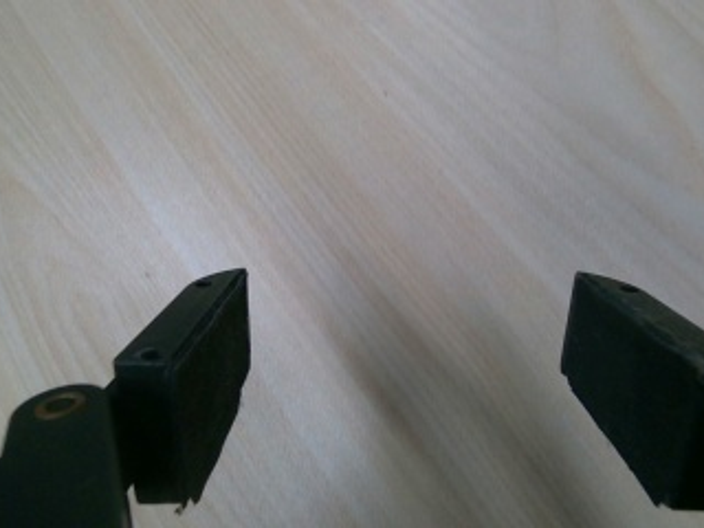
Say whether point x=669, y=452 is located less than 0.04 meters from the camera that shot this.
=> no
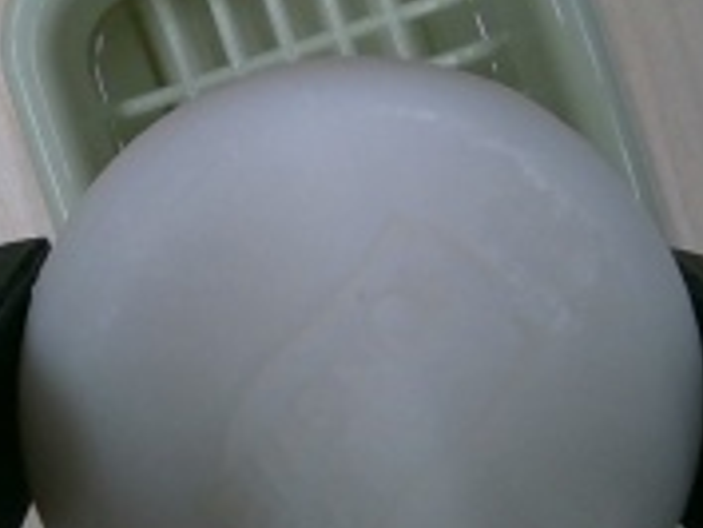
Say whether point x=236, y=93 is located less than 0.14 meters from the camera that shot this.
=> yes
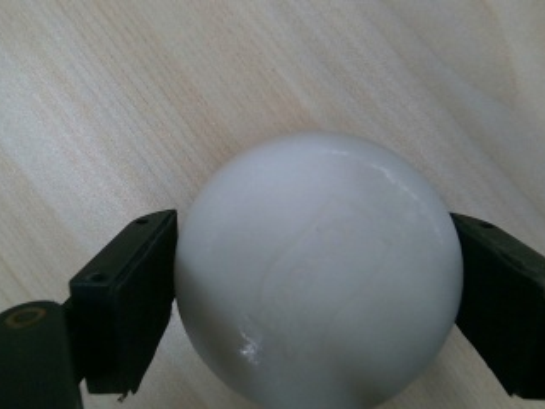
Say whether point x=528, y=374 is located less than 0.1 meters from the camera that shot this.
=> yes
